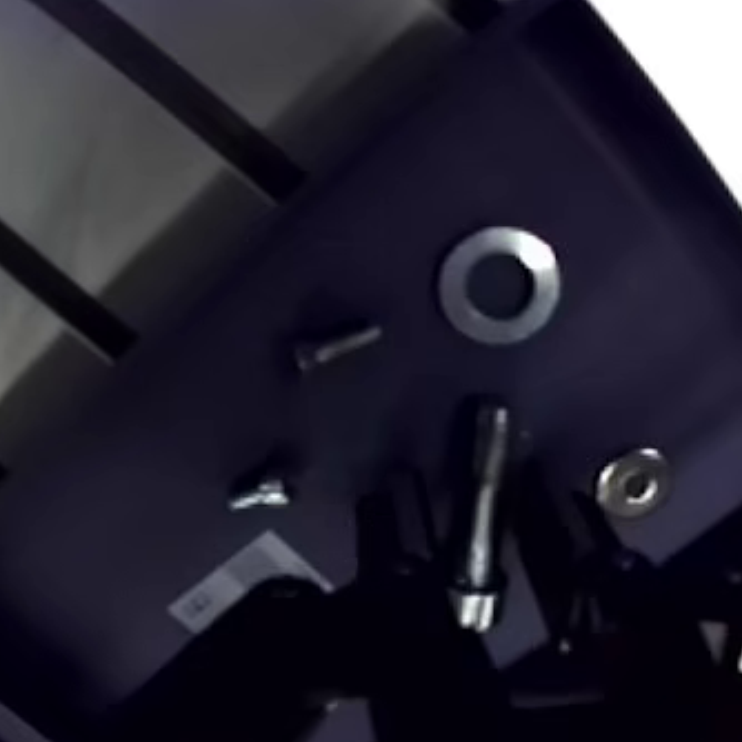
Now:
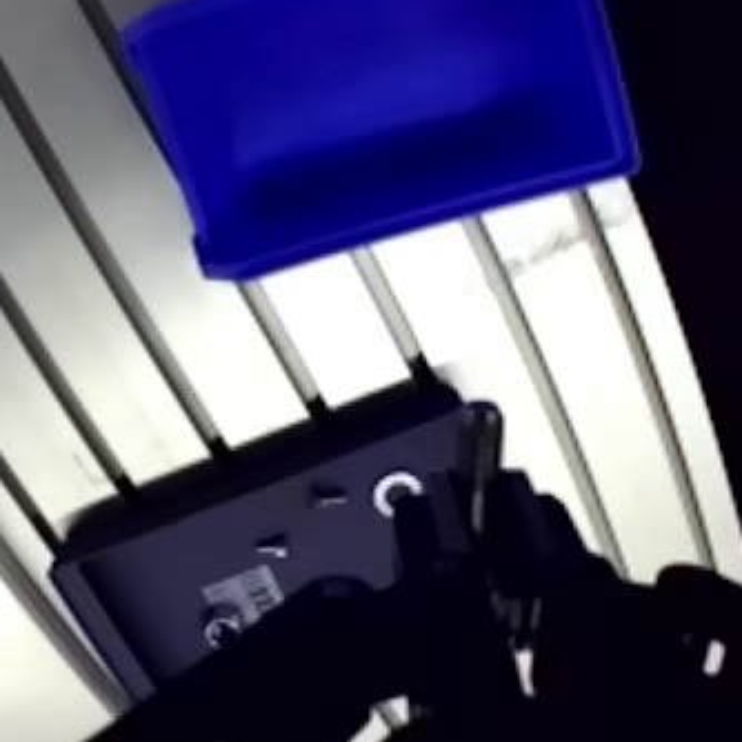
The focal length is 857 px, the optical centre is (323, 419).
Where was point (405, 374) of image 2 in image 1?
[412, 0]
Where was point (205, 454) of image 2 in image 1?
[56, 331]
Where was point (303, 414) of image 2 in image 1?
[218, 171]
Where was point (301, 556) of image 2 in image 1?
[336, 493]
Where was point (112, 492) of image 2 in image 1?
out of view
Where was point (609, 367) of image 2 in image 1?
out of view
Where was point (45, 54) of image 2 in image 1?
out of view
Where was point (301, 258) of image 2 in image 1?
out of view
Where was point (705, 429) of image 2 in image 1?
out of view
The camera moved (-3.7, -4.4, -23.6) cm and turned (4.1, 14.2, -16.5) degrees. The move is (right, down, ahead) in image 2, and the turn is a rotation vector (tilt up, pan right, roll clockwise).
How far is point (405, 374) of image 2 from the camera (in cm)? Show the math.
In image 1: (412, 0)
Lens distortion: too large to triangulate
Estimated depth ≈ 38.9 cm
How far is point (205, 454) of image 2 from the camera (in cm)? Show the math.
In image 1: (56, 331)
Lens distortion: too large to triangulate
Estimated depth ≈ 39.7 cm
